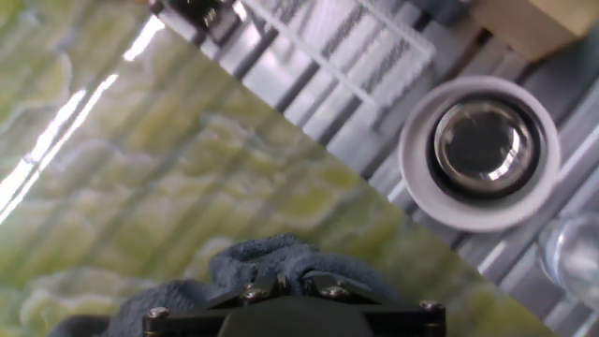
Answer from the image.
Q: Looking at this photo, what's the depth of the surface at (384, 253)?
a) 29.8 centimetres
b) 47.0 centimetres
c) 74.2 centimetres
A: a
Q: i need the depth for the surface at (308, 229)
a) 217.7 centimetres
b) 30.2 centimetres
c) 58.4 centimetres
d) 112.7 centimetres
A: b
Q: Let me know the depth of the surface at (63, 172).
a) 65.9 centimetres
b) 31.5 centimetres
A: b
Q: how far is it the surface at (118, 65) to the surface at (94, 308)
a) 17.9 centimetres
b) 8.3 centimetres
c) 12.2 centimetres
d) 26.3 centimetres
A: a
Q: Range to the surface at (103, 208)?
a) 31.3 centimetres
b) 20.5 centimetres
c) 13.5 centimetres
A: a
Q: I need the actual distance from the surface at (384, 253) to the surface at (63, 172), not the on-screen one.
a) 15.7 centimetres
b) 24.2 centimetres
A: b
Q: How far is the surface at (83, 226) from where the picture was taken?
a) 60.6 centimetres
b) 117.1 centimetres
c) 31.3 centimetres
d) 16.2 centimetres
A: c
